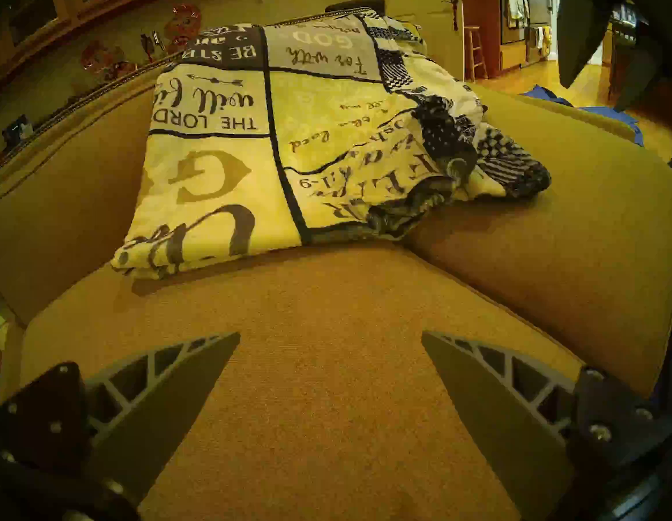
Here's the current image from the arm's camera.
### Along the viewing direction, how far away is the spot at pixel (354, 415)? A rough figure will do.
The depth is 21 centimeters.

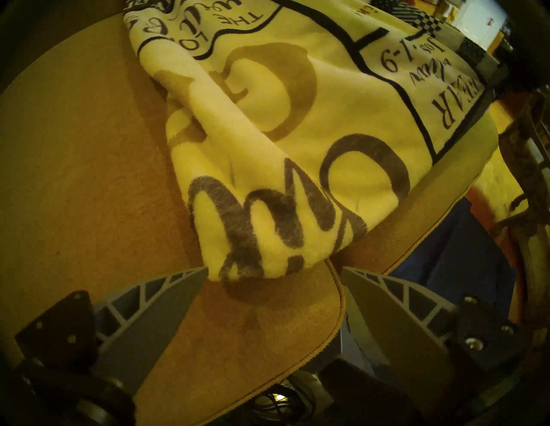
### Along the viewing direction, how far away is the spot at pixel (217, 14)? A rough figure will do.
The depth is 23 centimeters.

